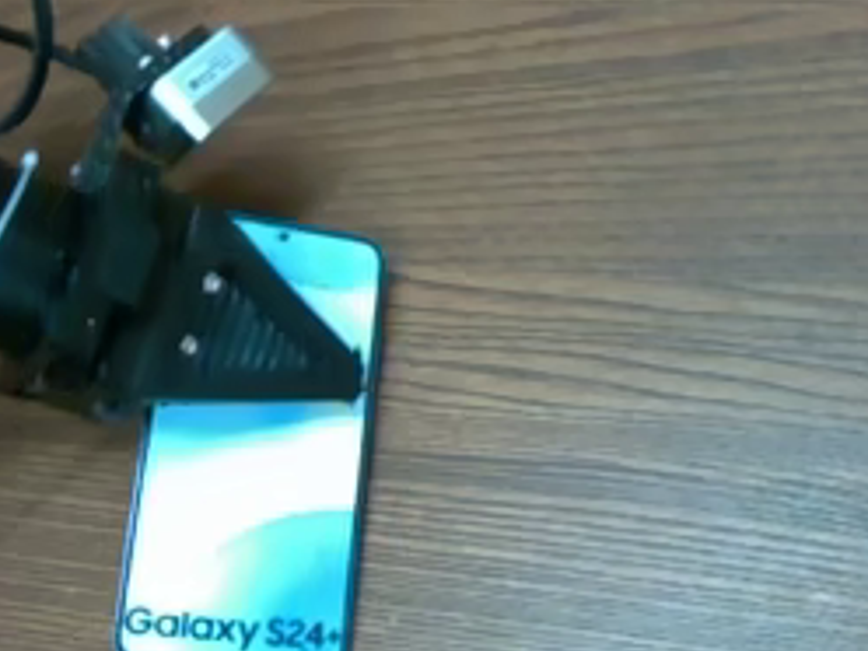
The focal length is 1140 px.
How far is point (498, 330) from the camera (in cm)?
42.1
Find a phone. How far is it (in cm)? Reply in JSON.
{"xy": [236, 586], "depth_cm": 38.1}
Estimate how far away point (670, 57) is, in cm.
44.9
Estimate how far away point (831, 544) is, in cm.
37.8
